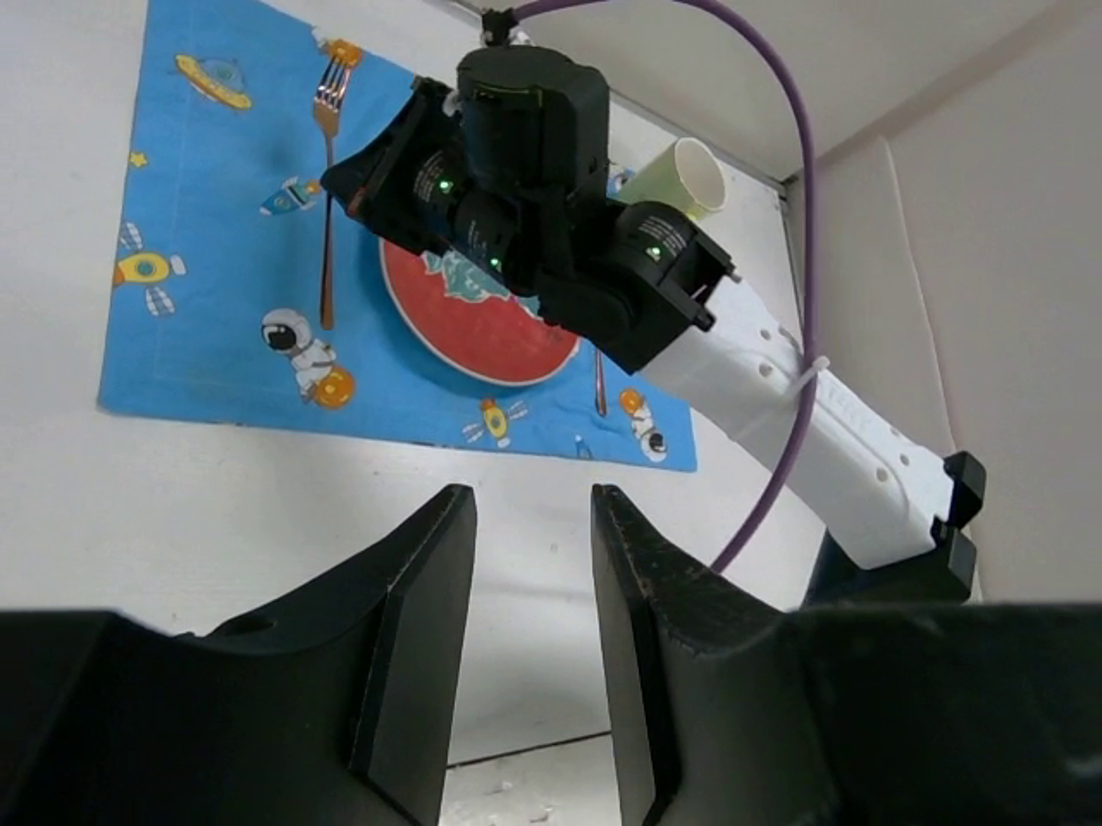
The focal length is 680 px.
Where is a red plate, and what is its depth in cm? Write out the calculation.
Pixel: (465, 317)
Edge pixels: (381, 260), (550, 376)
Size in pixels = sqrt((550 - 381)^2 + (376 - 260)^2) = 205 px
True size ≈ 17.6 cm
Depth = focal length * true size / size in pixels = 680 * 17.6 / 205 = 58.4 cm
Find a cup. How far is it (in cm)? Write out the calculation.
Pixel: (682, 179)
Edge pixels: (651, 160), (701, 220)
Size in pixels = sqrt((701 - 651)^2 + (220 - 160)^2) = 78 px
True size ≈ 8.1 cm
Depth = focal length * true size / size in pixels = 680 * 8.1 / 78 = 70.6 cm
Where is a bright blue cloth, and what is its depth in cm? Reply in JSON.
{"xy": [231, 69], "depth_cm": 51.3}
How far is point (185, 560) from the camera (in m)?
0.419
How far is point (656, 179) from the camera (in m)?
0.691
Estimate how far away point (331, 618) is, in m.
0.075
